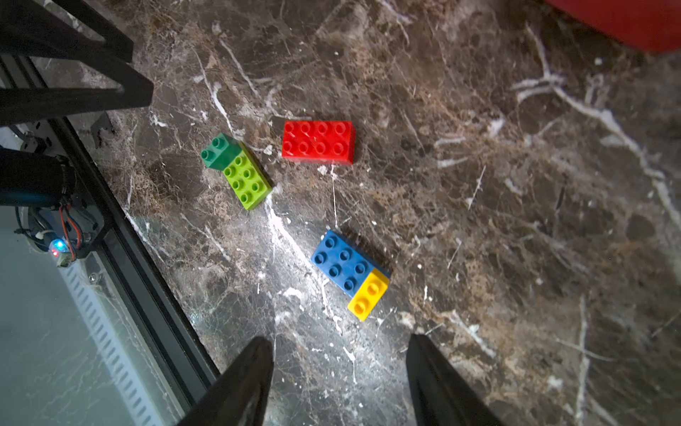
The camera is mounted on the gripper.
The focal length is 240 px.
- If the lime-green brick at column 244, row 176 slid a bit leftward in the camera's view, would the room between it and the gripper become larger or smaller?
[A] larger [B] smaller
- [A] larger
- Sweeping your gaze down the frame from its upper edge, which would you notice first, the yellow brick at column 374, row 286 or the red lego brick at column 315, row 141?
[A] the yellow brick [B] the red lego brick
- [B] the red lego brick
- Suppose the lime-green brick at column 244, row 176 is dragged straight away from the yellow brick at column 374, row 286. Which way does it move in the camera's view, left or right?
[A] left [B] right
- [A] left
